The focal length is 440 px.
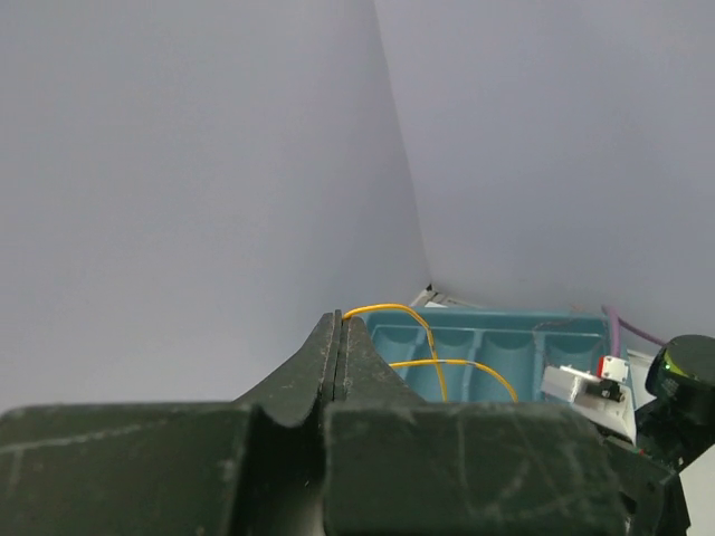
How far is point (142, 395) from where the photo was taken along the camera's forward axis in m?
0.667

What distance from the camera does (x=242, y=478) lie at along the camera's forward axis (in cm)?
3.8

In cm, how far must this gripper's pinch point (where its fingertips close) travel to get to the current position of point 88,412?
11.7

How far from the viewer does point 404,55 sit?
0.861m

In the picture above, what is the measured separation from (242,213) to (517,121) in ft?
1.693

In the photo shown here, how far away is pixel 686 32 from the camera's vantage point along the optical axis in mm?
576

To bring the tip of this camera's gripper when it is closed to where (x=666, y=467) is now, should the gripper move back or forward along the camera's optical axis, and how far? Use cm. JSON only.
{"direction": "forward", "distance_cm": 16.9}

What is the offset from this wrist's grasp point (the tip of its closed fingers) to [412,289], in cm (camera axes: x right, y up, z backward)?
(14.3, -2.5, -100.1)

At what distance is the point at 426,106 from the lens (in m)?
0.897

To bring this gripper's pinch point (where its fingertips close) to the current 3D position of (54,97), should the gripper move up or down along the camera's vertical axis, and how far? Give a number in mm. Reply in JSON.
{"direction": "up", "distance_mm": 219}

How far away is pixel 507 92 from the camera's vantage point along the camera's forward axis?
0.773 meters

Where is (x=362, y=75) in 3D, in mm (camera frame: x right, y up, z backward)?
(4, 384, -841)

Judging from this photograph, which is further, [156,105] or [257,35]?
[257,35]

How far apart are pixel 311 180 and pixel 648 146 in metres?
0.559

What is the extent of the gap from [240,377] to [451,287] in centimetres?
60.2

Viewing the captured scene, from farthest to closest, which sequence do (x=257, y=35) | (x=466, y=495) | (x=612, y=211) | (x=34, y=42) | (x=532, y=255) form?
1. (x=532, y=255)
2. (x=612, y=211)
3. (x=257, y=35)
4. (x=34, y=42)
5. (x=466, y=495)

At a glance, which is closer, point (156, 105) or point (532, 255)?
point (156, 105)

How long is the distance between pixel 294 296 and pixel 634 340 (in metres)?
0.681

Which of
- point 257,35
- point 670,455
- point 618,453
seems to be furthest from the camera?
point 257,35

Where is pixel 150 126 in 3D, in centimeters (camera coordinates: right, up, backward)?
(-28.2, 19.8, -58.2)

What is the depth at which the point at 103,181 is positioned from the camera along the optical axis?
55.6 cm

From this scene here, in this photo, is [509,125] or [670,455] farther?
[509,125]

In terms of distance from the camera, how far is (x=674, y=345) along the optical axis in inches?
14.85

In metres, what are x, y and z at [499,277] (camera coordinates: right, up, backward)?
(0.327, -0.008, -1.026)

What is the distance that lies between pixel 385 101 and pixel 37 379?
0.766 m

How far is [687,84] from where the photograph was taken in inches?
23.75

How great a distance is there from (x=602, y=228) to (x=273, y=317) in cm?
63.1
